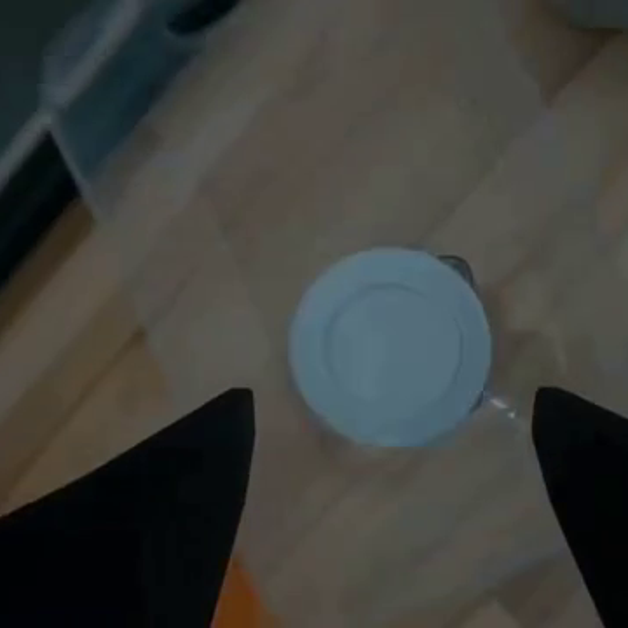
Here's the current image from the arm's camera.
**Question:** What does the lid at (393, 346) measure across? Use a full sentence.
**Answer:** The lid at (393, 346) measures 1.8 inches across.

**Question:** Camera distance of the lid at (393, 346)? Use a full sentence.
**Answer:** Along the camera's viewing axis, the lid at (393, 346) is 4.8 inches out.

